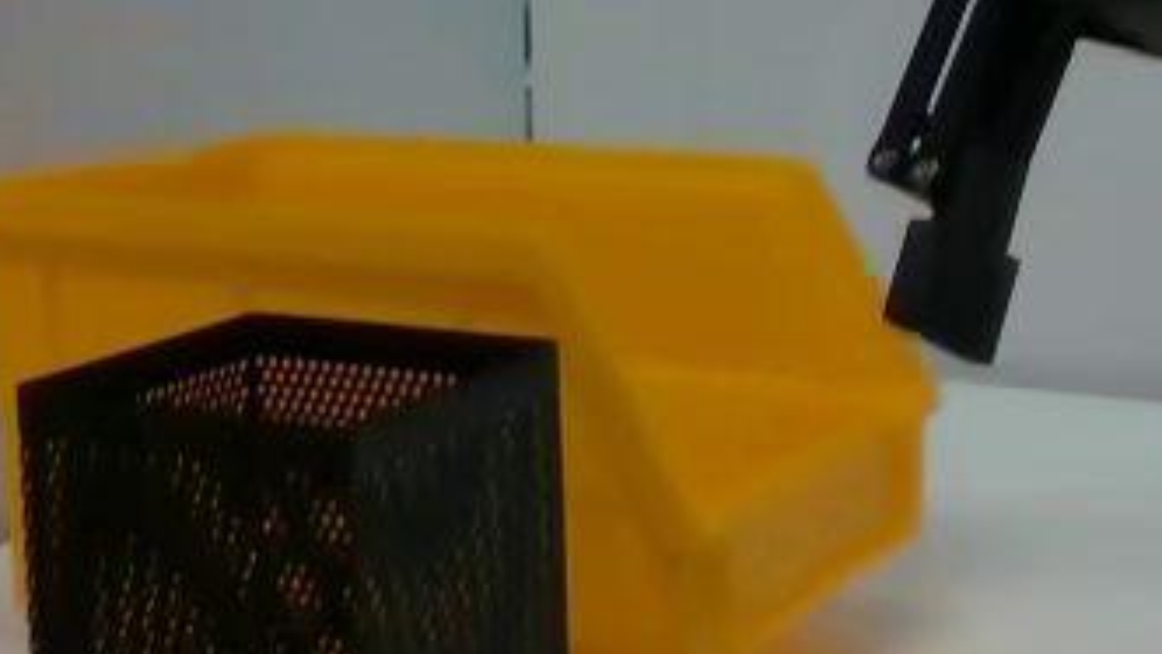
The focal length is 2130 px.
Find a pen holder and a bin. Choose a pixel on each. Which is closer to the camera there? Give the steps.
Pen holder: at (292, 652), depth: about 34.6 cm
Bin: at (698, 316), depth: about 57.7 cm
Compare the depths: 34.6 < 57.7
Closer to the camera: pen holder
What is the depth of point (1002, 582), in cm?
59.3
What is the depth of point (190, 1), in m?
0.727
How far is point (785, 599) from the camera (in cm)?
47.8
